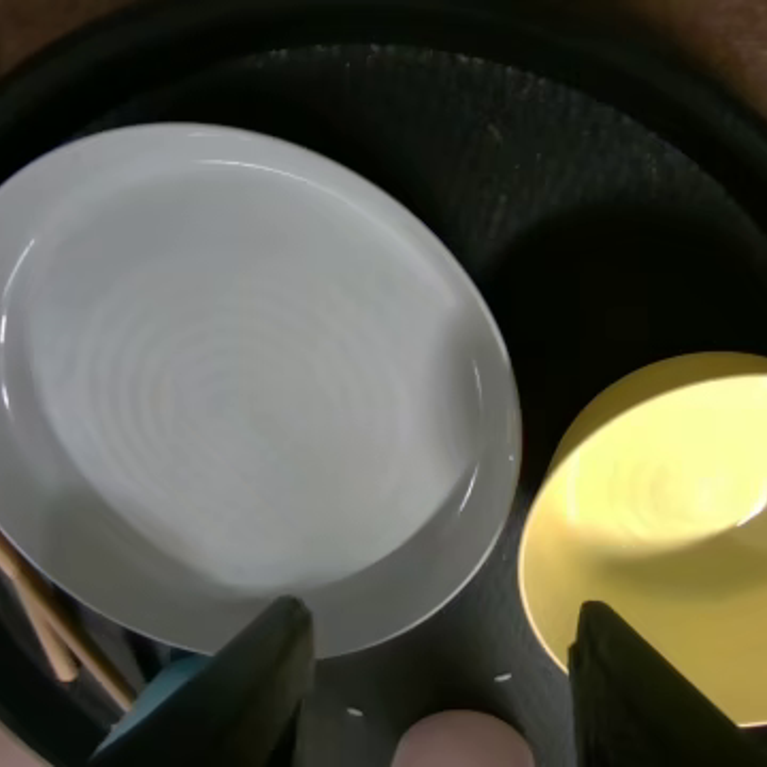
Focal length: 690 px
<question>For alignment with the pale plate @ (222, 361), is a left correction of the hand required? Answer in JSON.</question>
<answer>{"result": true}</answer>
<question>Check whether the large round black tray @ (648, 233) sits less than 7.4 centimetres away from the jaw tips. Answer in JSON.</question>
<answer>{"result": false}</answer>
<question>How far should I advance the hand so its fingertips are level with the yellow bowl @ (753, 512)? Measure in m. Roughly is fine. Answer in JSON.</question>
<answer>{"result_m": 0.12}</answer>
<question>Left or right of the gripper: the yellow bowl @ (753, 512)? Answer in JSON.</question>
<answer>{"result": "right"}</answer>
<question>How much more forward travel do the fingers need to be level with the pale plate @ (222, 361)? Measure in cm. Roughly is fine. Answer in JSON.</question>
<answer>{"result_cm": 14}</answer>
